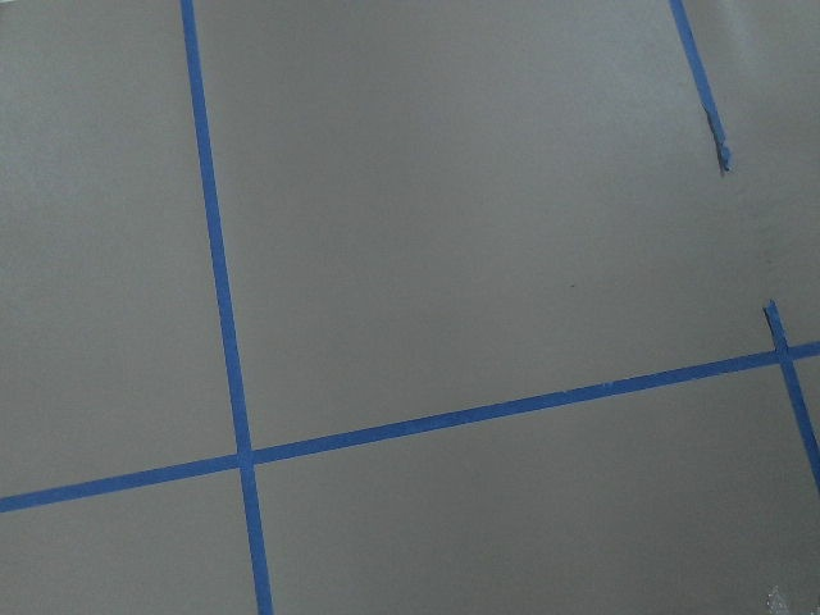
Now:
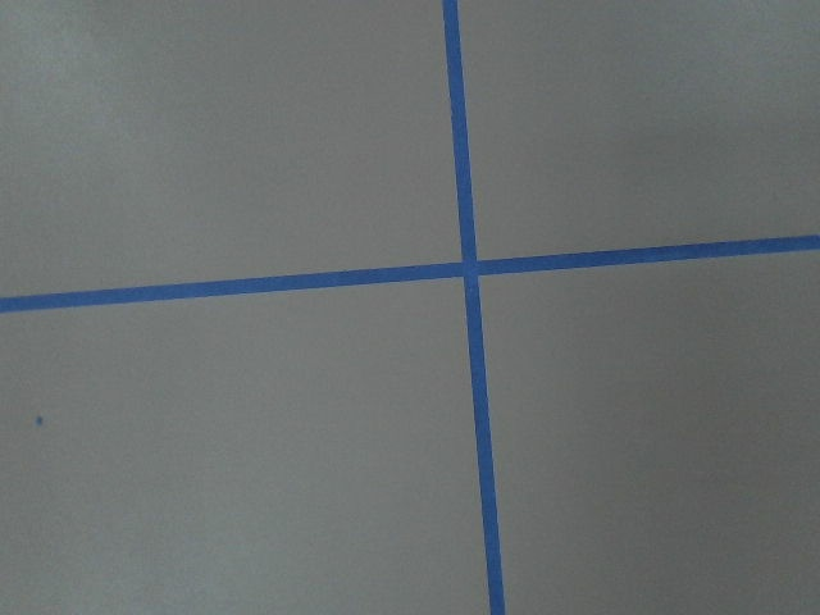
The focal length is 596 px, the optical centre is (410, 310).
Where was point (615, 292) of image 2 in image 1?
[384, 466]
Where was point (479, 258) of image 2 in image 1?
[254, 448]
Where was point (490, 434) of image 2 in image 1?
out of view
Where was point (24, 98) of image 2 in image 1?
out of view
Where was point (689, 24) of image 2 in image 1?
[423, 221]
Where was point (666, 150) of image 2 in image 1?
[416, 330]
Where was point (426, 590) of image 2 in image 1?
out of view
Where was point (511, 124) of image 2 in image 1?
[275, 322]
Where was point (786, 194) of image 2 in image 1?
[527, 357]
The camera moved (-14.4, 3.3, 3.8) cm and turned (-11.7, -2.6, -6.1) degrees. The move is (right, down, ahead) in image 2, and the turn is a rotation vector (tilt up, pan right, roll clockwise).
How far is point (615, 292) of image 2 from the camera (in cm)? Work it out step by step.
Same point in image 1: (384, 466)
Lens distortion: small
Corrected for the turn = (384, 466) rotated by (11.7, 2.6, 6.1) degrees = (402, 339)
Shift in x = 402 - 615 = -213 px
Pixels from centre = 402 - 410 = -8 px
Depth = (focal length × move right - pixels from centre × move ahead) / shift = (596 × (-14.4) - (-8) × 3.8) / (-213) = (-8582.4 - (-30.4)) / (-213) = -8552 / (-213) = 40.2 cm
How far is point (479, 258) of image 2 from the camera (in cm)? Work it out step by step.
Same point in image 1: (254, 448)
Lens distortion: small
Corrected for the turn = (254, 448) rotated by (11.7, 2.6, 6.1) degrees = (279, 308)
Shift in x = 279 - 479 = -200 px
Pixels from centre = 279 - 410 = -131 px
Depth = (focal length × move right - pixels from centre × move ahead) / shift = (596 × (-14.4) - (-131) × 3.8) / (-200) = (-8582.4 - (-497.8)) / (-200) = -8084.6 / (-200) = 40.4 cm
